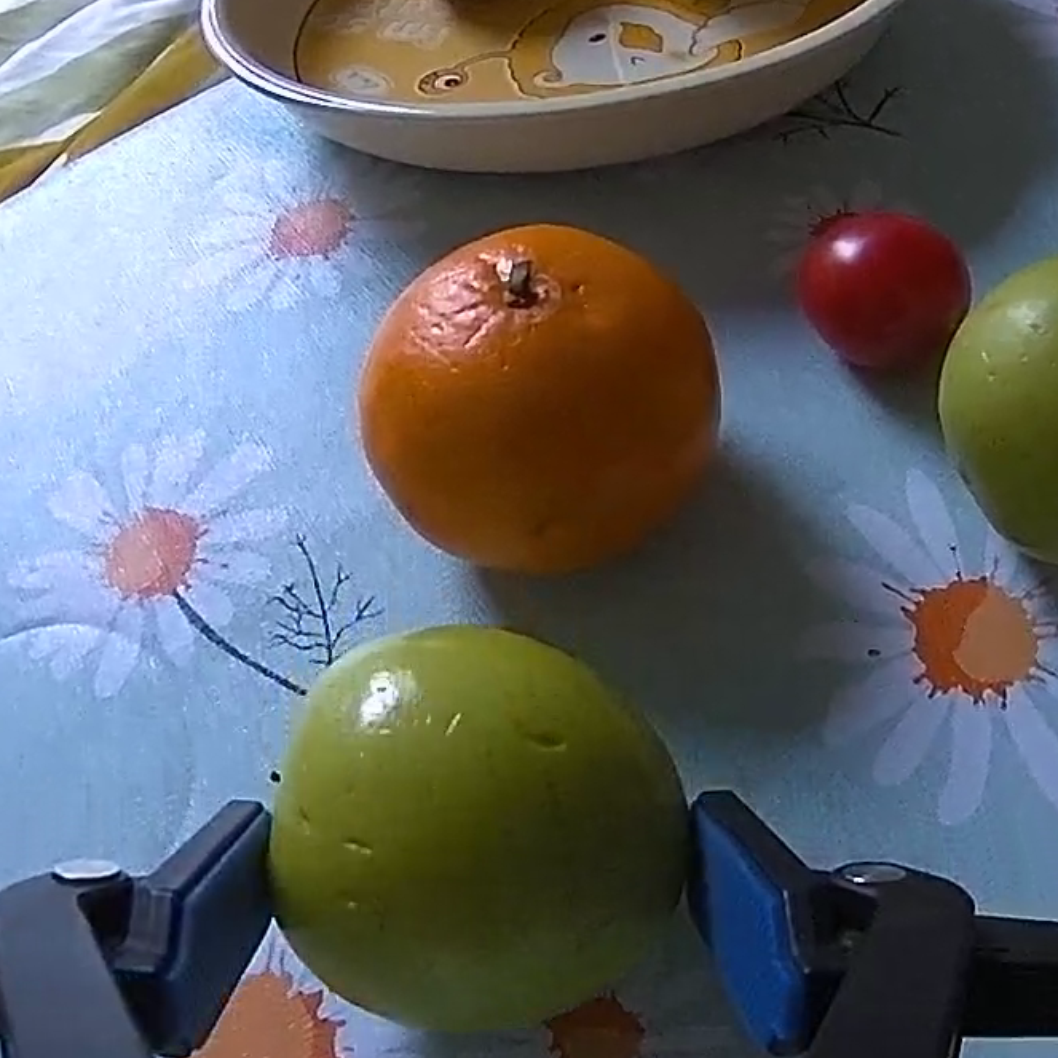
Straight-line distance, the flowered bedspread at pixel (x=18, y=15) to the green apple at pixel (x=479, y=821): 90.1 centimeters.
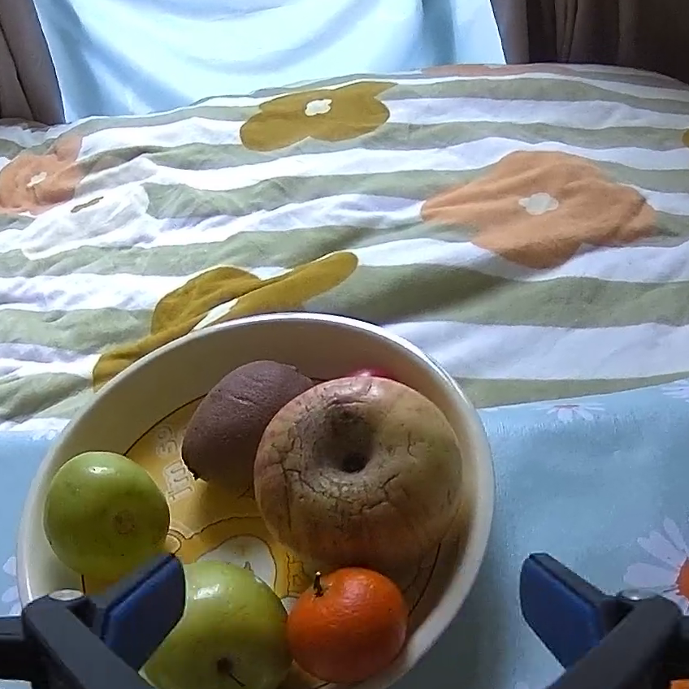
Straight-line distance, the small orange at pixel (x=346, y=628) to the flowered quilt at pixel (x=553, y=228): 60.9 centimeters.
